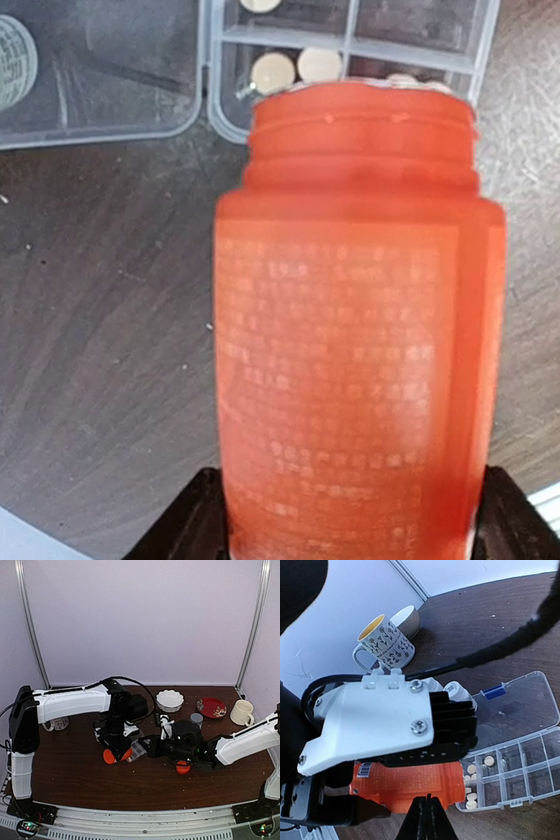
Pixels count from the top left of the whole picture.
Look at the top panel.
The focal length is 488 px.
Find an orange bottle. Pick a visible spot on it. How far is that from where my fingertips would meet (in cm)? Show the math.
Where the fingertips would meet: at (349, 497), depth ≈ 9.3 cm
Orange bottle: at (356, 329), depth ≈ 6.4 cm
Ahead = object depth - fingertip depth = 6.4 - 9.3 = -2.9 cm
Right of the fingertips ≈ 0.1 cm
Down from the fingertips ≈ -4.2 cm
Distance = √(ahead² + right² + down²) = √((-2.9)² + 0.1² + (-4.2)²) = 5.1 cm
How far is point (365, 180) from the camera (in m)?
0.067
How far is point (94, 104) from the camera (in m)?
0.132
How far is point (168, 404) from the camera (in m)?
0.207
